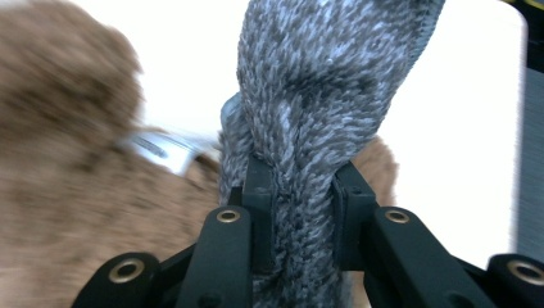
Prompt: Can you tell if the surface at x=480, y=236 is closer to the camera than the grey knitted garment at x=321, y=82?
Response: nope

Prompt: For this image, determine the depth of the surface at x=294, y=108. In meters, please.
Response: approx. 0.085 meters

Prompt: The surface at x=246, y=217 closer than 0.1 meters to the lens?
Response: yep

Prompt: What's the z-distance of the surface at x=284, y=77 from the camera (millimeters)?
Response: approx. 81 millimeters

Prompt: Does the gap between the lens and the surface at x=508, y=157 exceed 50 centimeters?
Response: nope

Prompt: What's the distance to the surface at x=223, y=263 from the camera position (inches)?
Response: approx. 2.2 inches

